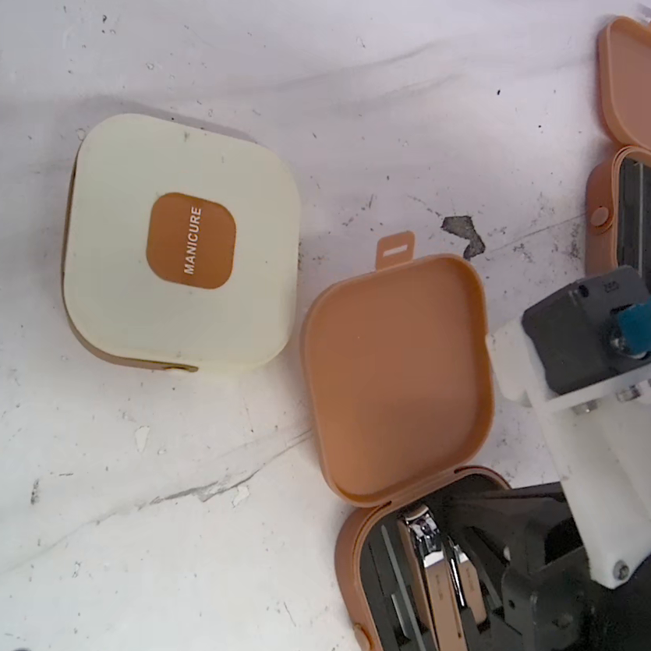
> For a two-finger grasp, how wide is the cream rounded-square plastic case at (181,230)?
About 10.6 cm
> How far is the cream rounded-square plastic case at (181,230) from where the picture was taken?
About 24.3 cm
